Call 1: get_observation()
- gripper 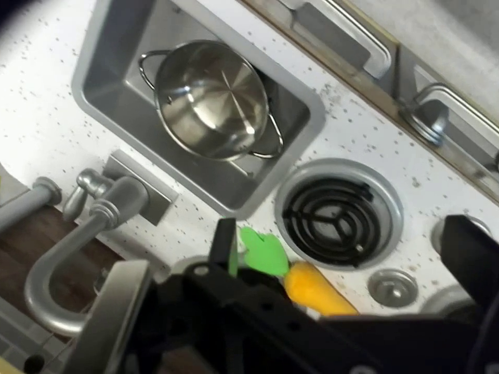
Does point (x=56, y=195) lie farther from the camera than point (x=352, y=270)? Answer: Yes.
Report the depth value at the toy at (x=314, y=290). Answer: Roughly 42.5 centimetres.
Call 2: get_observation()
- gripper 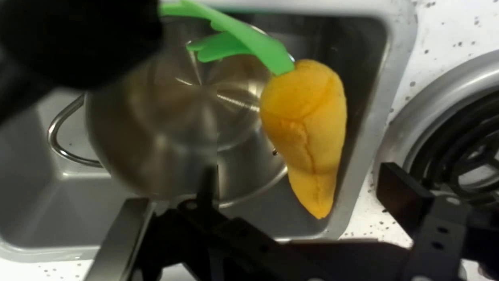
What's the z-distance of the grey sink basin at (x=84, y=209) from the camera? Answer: Roughly 22.7 centimetres.
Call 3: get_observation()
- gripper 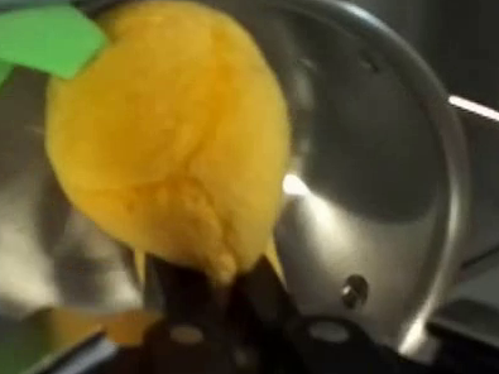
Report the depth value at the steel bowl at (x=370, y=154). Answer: Roughly 20.3 centimetres.
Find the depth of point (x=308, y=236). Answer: Roughly 21.5 centimetres.
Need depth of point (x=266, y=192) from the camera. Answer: Roughly 15.5 centimetres.
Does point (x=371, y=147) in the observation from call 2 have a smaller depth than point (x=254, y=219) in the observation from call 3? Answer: No.
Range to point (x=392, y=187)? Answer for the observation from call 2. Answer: Roughly 14.7 centimetres.
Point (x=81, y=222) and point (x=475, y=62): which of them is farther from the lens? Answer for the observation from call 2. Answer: Point (x=81, y=222).
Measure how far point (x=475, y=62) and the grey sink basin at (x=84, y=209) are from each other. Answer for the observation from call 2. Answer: Roughly 27.5 centimetres.
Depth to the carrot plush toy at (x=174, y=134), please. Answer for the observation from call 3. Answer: Roughly 14.9 centimetres.
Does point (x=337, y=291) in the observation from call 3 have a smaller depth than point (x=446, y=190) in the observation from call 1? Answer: Yes.
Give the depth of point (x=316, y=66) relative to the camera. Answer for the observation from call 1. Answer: Roughly 34.2 centimetres.
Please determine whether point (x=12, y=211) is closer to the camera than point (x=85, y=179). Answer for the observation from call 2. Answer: Yes.
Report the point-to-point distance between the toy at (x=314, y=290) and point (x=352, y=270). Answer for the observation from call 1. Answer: Roughly 4.9 centimetres.
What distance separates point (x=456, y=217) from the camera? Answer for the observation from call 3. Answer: Roughly 20.3 centimetres.
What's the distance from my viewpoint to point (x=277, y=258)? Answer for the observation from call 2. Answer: Roughly 7.8 centimetres.
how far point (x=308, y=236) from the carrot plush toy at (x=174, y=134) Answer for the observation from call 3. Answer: Roughly 7.4 centimetres.
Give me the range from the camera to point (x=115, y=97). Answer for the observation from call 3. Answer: Roughly 15.0 centimetres.
